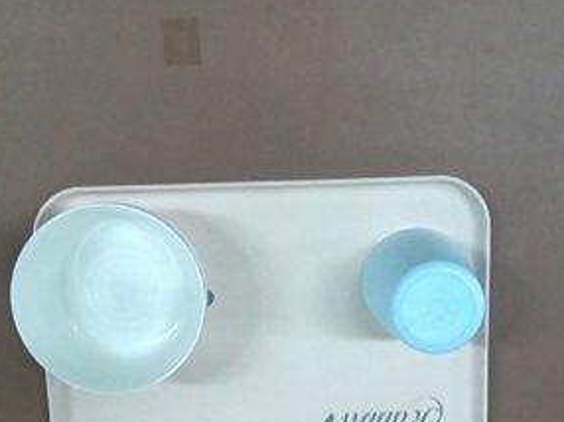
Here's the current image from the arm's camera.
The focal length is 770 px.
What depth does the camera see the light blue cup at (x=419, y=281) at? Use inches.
~17.2 inches
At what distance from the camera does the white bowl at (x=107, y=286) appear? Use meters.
~0.507 meters
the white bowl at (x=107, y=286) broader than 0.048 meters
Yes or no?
yes
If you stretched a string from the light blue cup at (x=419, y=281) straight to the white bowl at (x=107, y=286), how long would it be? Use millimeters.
~207 millimeters
